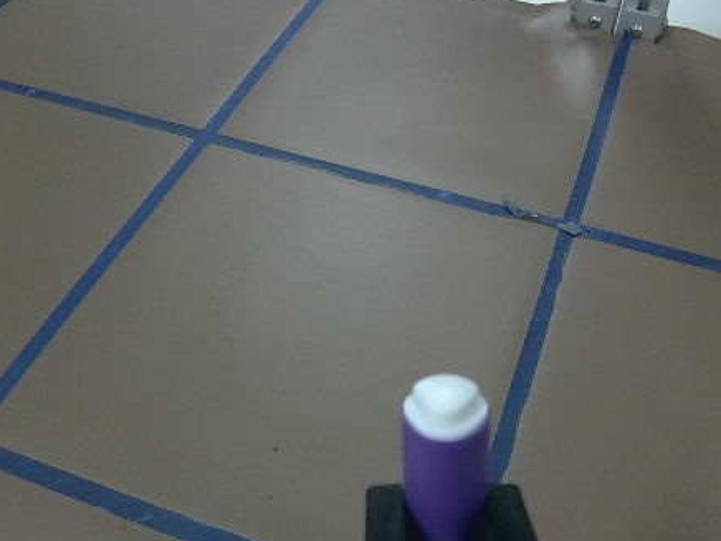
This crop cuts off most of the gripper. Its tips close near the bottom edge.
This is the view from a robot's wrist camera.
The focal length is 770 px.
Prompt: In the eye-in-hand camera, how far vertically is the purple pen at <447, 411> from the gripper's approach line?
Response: Roughly 3.5 cm up.

